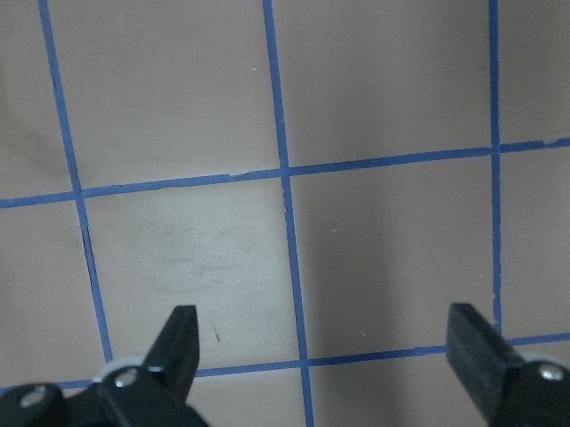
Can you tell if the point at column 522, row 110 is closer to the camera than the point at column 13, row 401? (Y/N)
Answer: N.
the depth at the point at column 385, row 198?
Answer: 481 mm.
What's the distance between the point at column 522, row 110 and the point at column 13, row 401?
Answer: 515 mm.
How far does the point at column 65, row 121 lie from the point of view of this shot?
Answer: 466 mm.
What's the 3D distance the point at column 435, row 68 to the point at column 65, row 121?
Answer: 415 mm.
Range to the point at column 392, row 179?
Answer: 477 mm.
